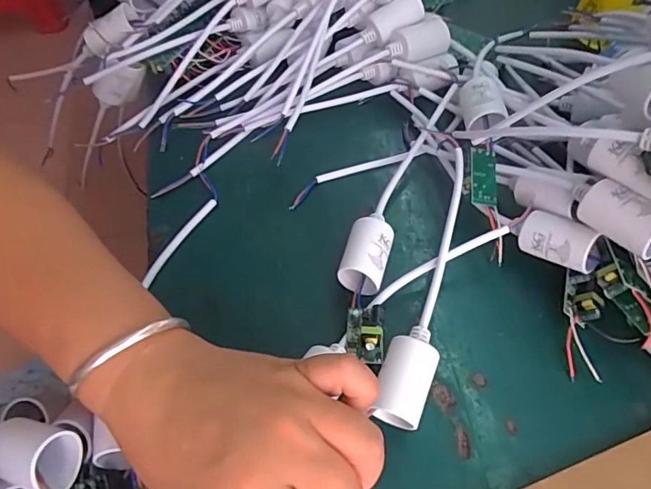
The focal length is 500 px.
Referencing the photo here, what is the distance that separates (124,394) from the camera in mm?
220

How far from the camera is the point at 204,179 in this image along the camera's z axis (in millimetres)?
379

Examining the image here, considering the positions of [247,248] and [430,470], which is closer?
[430,470]

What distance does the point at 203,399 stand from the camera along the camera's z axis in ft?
0.696

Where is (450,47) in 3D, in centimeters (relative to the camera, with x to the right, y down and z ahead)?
(10.5, -16.5, 42.0)

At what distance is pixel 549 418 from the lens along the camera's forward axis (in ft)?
0.925

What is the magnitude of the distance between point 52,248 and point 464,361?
24.1 centimetres

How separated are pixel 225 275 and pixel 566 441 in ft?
0.745

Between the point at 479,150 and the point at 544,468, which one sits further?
the point at 479,150

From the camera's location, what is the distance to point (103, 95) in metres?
0.429

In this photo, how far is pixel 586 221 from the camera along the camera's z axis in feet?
0.958

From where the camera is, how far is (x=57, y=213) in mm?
274

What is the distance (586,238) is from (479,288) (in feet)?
0.229

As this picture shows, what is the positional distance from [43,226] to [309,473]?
0.618ft

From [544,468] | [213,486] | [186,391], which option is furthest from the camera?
[544,468]

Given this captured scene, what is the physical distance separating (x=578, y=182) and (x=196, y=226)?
251mm

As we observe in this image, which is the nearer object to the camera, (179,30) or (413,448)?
(413,448)

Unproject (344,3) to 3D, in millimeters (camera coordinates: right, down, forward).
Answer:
(16, -210, 437)

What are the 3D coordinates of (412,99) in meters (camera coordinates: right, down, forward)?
(0.073, -0.123, 0.422)

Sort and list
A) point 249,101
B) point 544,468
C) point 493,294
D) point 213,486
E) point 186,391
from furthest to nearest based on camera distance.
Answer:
point 249,101 > point 493,294 > point 544,468 > point 186,391 > point 213,486

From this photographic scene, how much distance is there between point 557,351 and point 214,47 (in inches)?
14.77

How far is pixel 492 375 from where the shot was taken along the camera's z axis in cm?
29.7

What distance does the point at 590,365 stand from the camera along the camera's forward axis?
29.5cm
